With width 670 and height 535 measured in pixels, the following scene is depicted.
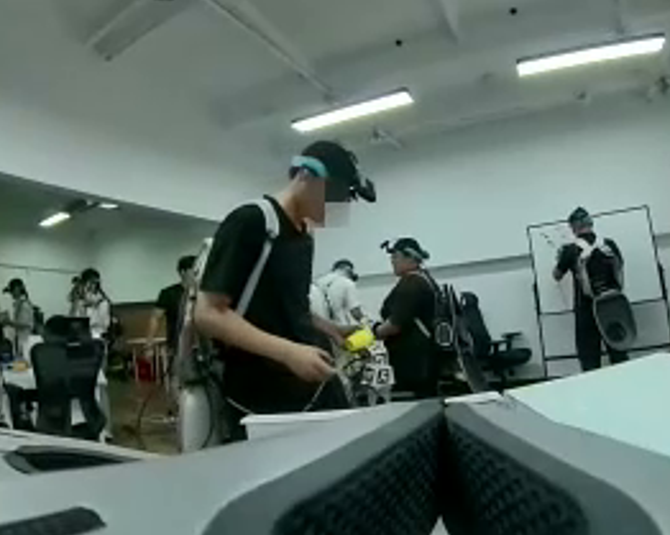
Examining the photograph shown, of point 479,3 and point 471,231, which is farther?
point 471,231

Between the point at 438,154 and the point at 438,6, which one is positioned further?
the point at 438,154

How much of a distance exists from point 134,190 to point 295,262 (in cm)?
299.4

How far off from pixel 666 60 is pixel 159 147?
5056 millimetres

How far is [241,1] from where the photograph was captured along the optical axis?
2776 mm

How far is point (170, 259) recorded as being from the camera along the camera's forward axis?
5396 millimetres

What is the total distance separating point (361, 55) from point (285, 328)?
3154 millimetres

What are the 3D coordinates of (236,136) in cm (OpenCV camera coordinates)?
(-122.5, -152.6, 461.8)

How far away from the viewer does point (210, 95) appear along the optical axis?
13.626ft

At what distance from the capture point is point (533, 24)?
260.3 cm

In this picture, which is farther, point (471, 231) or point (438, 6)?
point (471, 231)

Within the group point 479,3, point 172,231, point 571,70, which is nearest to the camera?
point 479,3

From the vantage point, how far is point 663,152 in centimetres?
294.2

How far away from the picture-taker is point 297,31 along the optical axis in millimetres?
3138

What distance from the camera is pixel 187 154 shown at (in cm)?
406.5

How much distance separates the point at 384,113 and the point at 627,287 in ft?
10.551

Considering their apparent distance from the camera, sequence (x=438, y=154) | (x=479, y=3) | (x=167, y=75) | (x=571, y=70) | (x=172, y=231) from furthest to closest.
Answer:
(x=172, y=231) → (x=438, y=154) → (x=167, y=75) → (x=571, y=70) → (x=479, y=3)

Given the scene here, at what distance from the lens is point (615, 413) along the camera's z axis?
0.967 ft

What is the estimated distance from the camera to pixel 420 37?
3.118 metres

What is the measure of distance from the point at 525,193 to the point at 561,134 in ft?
2.618

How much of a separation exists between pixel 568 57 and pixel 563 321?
238.6cm

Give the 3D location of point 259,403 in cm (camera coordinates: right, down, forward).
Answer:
(-23.7, 40.9, 119.9)

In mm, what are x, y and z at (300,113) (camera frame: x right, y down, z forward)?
(-418, -1615, 4032)
